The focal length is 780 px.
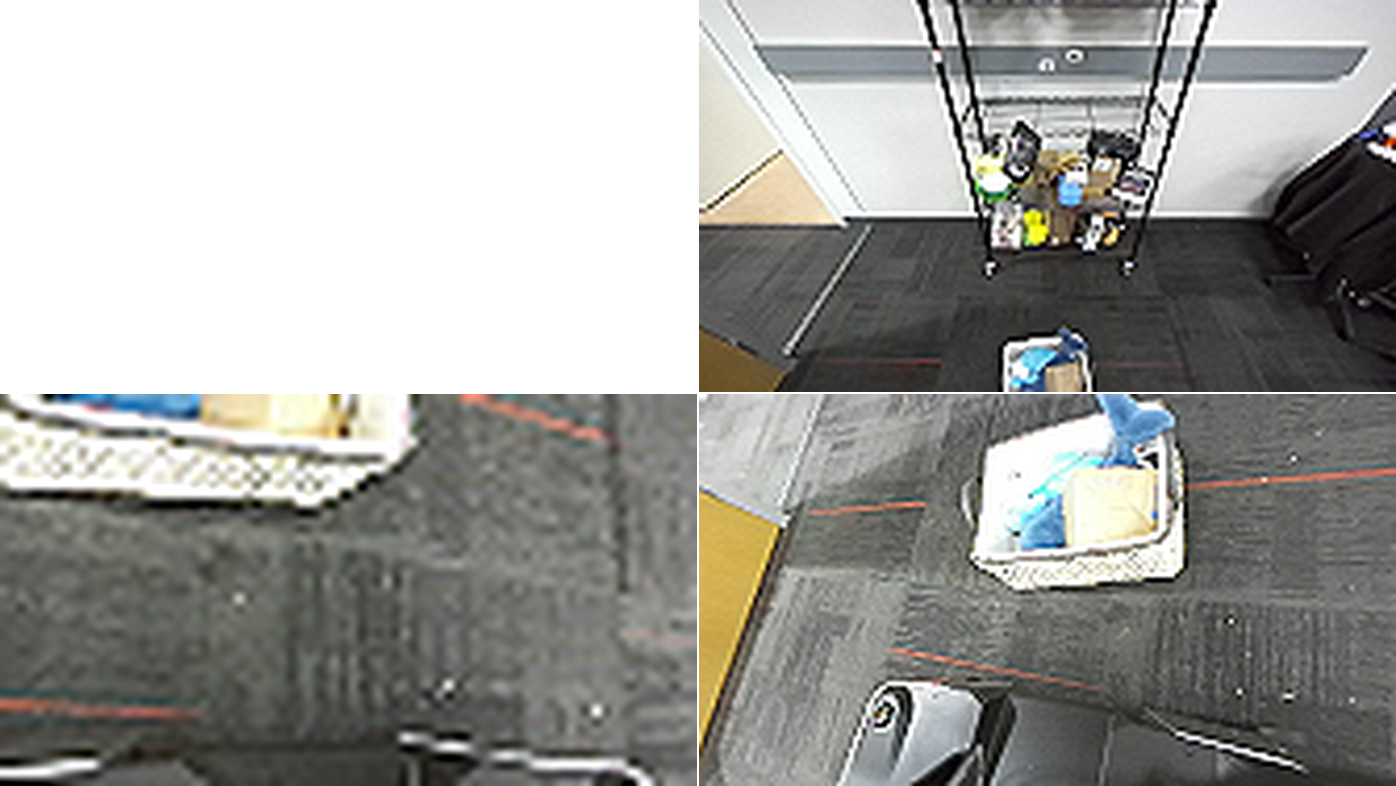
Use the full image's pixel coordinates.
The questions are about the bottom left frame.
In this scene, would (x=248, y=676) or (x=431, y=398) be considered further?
(x=431, y=398)

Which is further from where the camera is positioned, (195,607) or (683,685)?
(683,685)

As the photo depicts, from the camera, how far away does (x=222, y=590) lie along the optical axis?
827 mm

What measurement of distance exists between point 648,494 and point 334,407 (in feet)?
2.171

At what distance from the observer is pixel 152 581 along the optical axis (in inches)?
31.06

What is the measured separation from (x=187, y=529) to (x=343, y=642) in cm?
22.0

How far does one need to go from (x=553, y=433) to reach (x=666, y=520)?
0.849 ft

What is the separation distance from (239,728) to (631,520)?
717 millimetres

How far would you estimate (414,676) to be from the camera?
0.940 meters

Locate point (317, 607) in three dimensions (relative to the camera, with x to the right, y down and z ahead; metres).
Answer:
(-0.034, 0.019, 0.887)

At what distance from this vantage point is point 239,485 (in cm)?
79.1

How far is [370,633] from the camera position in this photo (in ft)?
3.008

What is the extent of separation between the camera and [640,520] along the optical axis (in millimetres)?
1210

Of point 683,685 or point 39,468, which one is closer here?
point 39,468

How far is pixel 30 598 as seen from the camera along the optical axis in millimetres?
724

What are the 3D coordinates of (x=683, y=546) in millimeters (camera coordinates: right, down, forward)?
(541, -71, 1256)

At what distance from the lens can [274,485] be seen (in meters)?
0.804
